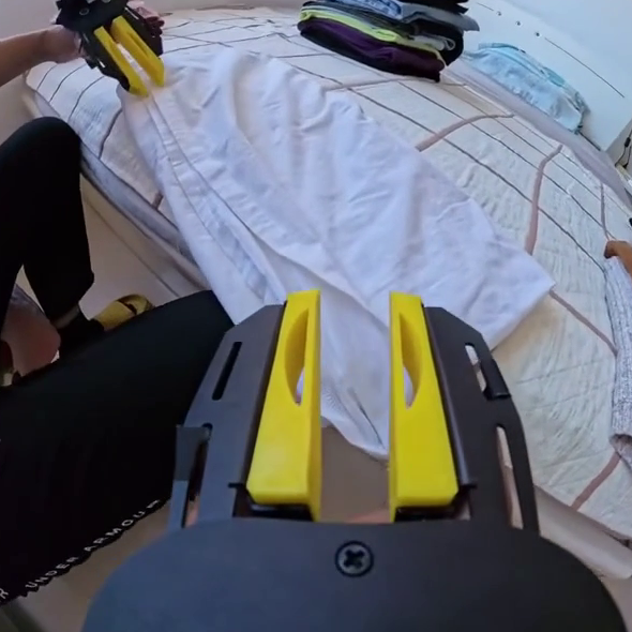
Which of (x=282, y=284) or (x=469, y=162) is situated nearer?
(x=282, y=284)

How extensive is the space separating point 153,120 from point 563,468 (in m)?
0.566

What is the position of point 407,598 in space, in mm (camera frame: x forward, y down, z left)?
(35, 47, -14)

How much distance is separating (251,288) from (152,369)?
8.8cm

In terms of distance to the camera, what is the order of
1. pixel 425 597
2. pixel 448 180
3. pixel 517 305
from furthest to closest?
pixel 448 180, pixel 517 305, pixel 425 597

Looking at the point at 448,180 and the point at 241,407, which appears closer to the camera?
the point at 241,407

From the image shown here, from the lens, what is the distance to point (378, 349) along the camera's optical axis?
206mm

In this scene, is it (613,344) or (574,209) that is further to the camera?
(574,209)

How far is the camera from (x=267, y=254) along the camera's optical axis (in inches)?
8.67

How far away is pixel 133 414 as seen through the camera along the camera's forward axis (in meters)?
0.175

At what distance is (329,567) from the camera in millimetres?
41

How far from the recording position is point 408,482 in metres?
0.058

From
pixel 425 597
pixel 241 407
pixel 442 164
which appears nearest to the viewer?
pixel 425 597

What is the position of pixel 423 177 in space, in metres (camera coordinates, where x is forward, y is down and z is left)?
(0.243, -0.126, -0.093)

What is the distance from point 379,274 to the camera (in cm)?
21.5

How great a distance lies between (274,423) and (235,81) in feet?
1.454

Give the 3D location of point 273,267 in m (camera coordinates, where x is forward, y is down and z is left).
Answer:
(0.216, -0.035, 0.031)

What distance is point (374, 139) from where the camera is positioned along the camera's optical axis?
262mm

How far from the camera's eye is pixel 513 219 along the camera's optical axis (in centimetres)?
29.1

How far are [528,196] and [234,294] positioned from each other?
41.6 cm

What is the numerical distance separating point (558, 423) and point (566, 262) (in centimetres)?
20.7

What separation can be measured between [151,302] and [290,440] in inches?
32.61

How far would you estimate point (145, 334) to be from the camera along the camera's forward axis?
0.657 feet
